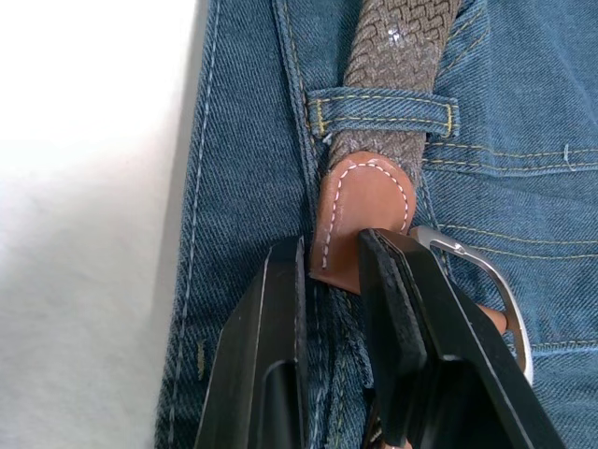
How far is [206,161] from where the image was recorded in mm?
96

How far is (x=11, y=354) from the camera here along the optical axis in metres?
0.08

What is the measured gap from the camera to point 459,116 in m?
0.12

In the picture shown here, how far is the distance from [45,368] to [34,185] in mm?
42

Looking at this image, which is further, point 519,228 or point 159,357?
point 519,228

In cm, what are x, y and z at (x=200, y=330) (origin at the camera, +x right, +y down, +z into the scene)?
(-2.4, 2.6, 8.7)

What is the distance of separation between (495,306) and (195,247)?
0.09 m

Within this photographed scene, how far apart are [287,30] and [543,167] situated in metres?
0.11

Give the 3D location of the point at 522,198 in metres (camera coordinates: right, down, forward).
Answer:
(0.080, -0.008, 0.130)

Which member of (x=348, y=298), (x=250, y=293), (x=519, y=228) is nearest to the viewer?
(x=250, y=293)

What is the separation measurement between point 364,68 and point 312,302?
0.07 metres

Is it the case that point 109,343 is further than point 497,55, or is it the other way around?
point 497,55

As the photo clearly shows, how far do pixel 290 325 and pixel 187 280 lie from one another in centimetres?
3.7

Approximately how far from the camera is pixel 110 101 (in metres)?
0.10

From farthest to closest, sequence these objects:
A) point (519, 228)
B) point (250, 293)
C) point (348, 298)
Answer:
point (519, 228)
point (348, 298)
point (250, 293)

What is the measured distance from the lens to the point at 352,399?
89mm

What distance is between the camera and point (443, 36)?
117 millimetres

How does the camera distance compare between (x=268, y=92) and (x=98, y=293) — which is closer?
(x=98, y=293)

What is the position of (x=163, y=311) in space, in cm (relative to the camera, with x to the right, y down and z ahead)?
(-3.3, 2.2, 8.9)

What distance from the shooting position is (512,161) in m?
0.13

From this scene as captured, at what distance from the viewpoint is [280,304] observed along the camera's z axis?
6.7 centimetres

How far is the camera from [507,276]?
116mm

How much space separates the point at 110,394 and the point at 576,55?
8.81 inches
